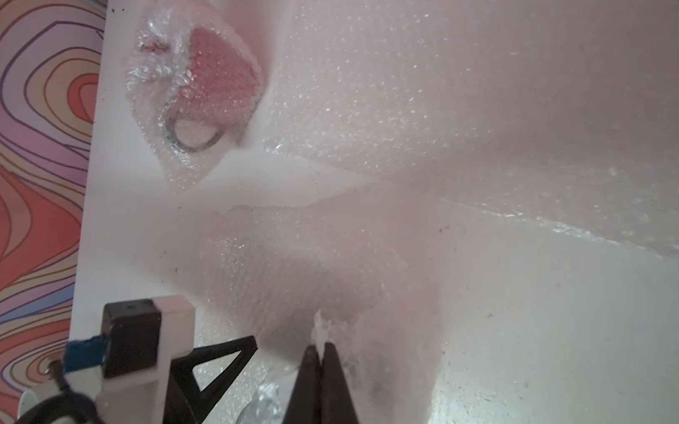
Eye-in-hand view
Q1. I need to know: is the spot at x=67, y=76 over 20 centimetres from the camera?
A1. yes

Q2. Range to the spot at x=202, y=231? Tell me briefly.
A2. Maybe 33.9 centimetres.

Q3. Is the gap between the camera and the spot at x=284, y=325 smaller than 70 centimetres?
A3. yes

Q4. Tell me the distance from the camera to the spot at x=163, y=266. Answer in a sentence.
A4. The depth is 37.0 centimetres.

